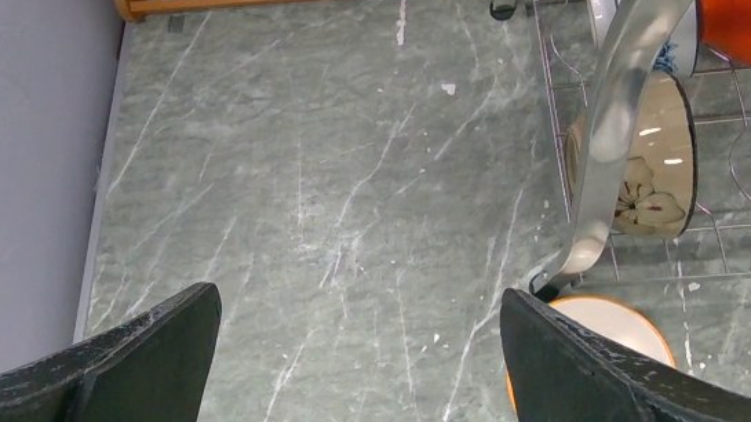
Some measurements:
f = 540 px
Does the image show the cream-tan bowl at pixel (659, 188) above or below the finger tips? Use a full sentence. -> In the image, the cream-tan bowl at pixel (659, 188) is above the finger tips.
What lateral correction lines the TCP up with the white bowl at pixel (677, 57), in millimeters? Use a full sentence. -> Taken left-right from the claw, the white bowl at pixel (677, 57) is located 208 millimeters to the right.
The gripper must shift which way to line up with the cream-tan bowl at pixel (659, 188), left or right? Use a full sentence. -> To bring the tool in line with the cream-tan bowl at pixel (659, 188), nudge it right.
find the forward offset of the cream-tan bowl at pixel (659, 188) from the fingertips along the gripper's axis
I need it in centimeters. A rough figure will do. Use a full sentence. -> Along the gripper's pointing direction, the cream-tan bowl at pixel (659, 188) lies ahead of the fingertips by 15 centimeters.
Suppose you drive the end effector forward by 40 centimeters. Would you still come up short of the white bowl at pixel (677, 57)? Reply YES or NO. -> NO
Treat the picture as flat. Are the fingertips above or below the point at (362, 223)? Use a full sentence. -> In the picture, the fingertips are below the point at (362, 223).
